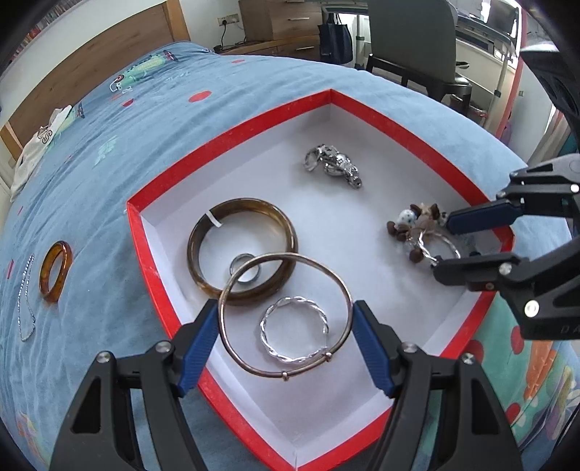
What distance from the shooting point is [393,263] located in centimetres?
13.1

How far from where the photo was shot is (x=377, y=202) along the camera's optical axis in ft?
0.505

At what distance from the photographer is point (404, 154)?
0.508 ft

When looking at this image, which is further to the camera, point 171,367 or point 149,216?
point 149,216

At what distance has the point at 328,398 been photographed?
9.8 cm

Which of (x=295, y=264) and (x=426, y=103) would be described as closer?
(x=295, y=264)

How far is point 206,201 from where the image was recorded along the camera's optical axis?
167mm

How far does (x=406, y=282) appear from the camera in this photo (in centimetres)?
12.4

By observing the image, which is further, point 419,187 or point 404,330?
point 419,187

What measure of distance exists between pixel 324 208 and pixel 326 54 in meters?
1.613

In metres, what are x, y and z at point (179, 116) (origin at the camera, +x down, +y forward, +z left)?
(-0.196, 0.273, 0.167)

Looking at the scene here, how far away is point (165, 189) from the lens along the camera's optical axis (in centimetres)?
14.9

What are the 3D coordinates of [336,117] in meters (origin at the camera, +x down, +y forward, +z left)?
(-0.122, 0.187, -0.048)

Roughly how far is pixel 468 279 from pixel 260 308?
0.387 ft

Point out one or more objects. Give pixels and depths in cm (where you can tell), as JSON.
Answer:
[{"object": "brown bangle", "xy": [203, 232]}, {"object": "red-rimmed white box", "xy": [232, 133], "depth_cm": 15.5}, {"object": "brown bead bracelet", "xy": [398, 232]}, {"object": "small ring", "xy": [233, 268]}, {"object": "twisted silver bangle", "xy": [452, 247]}, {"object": "amber bangle", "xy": [54, 272]}]

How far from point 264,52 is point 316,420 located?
5.648 feet

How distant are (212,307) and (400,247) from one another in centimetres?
12.0

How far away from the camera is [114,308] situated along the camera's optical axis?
0.123 m
